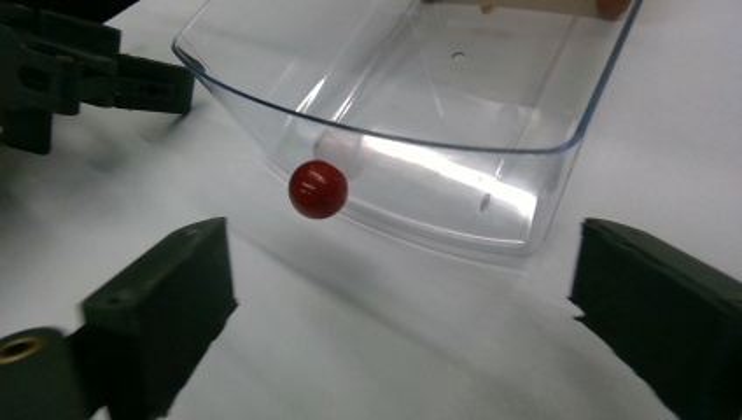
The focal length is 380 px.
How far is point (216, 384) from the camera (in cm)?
12.3
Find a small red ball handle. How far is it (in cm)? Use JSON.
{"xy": [317, 189], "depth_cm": 10.9}
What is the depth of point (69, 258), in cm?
16.7
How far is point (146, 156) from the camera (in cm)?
19.6
